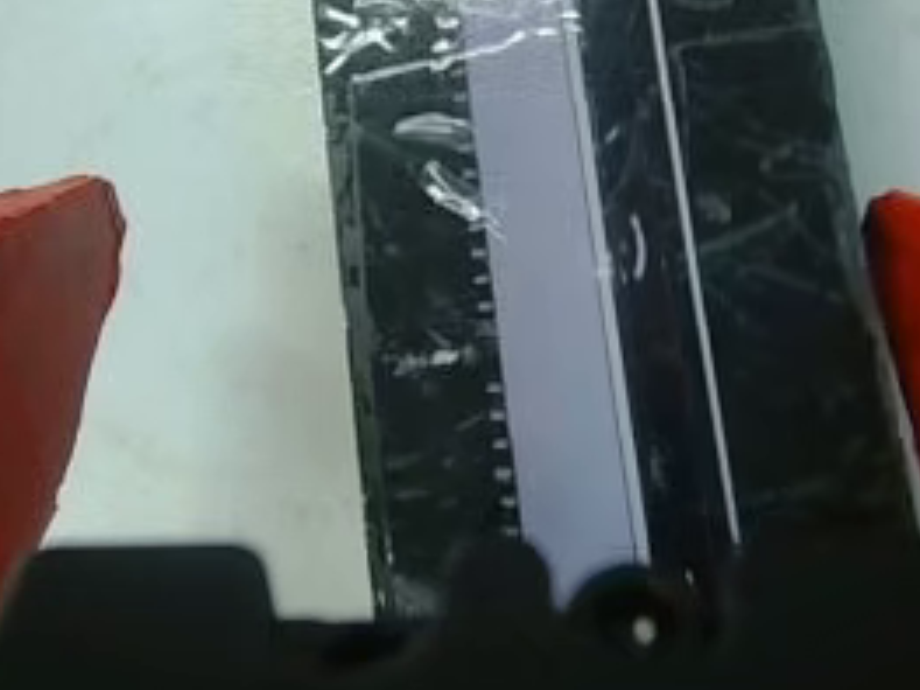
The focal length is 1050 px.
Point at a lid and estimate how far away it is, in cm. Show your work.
Location: (582, 218)
Edges: (337, 220), (839, 126)
Span in pixels = √((839 − 337)² + (220 − 126)²) = 511 px
Real span ≈ 5.1 cm
Depth = focal length × real span / span in pixels = 1050 × 5.1 / 511 = 10.5 cm
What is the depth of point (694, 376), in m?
0.10
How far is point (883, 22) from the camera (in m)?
0.13
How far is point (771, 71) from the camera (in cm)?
10.5
